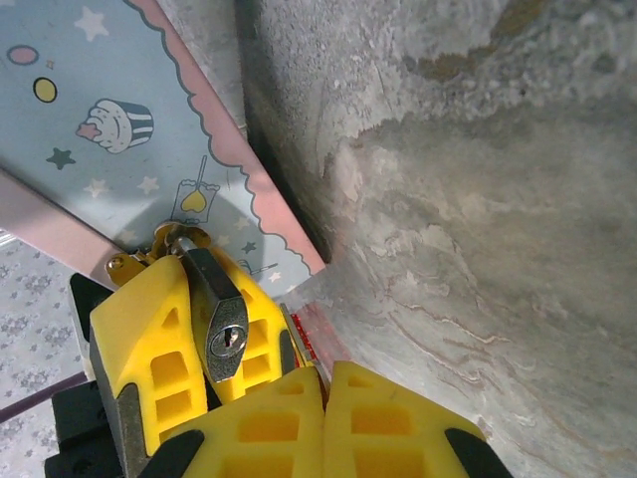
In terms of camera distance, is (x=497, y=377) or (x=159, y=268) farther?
(x=159, y=268)

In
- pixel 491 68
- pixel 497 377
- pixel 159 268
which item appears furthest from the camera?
pixel 159 268

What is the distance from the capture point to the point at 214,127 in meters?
0.137

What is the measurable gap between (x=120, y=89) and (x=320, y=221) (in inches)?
3.90

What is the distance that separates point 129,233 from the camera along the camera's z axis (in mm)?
145

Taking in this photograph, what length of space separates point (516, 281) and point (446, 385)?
0.074 meters

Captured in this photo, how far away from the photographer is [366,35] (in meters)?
0.077

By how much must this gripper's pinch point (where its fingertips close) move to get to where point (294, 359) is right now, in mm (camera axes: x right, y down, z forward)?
(-11, 9, 51)

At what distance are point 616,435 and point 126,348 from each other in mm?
114

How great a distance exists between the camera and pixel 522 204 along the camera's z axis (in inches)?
2.37

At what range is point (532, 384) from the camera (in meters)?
0.082

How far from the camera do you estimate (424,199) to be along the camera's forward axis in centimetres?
8.7

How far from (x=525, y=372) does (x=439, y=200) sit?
0.135 feet

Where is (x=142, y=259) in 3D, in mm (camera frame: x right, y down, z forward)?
(-68, 8, 149)

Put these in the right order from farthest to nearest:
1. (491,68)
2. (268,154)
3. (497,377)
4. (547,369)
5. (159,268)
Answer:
(268,154) > (159,268) > (497,377) > (547,369) > (491,68)

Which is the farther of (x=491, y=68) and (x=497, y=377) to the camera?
(x=497, y=377)

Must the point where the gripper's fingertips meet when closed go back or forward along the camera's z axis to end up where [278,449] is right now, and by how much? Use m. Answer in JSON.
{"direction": "back", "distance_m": 0.034}

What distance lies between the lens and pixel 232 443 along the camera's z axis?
2.38 inches

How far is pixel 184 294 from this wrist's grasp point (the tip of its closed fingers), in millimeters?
50

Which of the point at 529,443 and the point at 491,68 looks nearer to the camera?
the point at 491,68

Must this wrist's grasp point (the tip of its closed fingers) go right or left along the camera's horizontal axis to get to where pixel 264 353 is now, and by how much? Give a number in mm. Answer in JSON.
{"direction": "left", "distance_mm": 21}

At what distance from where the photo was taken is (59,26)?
0.100 meters

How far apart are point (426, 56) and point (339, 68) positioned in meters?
0.034

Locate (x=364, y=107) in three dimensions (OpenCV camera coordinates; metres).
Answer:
(0.011, -0.031, 0.092)

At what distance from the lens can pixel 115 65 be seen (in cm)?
11.1

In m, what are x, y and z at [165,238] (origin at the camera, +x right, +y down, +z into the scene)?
(-0.058, 0.000, 0.146)

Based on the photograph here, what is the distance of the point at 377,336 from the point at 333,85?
12.4 cm
